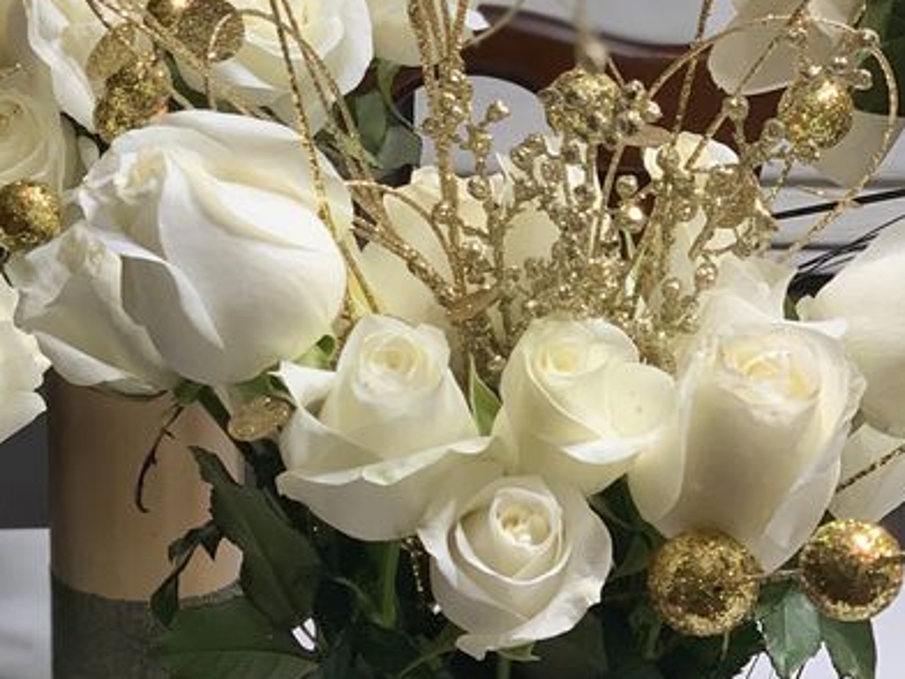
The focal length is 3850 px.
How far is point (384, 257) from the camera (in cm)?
117.8
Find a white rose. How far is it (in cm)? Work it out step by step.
Position in the image: (220, 241)
Opposite edges: (141, 130), (298, 354)
Size in pixels = sqrt((298 - 141)^2 + (354 - 130)^2) = 274 px
Actual size: about 7.8 cm
Depth = focal length * actual size / size in pixels = 3850 * 7.8 / 274 = 109.6 cm
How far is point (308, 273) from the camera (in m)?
1.10
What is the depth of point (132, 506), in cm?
159.9
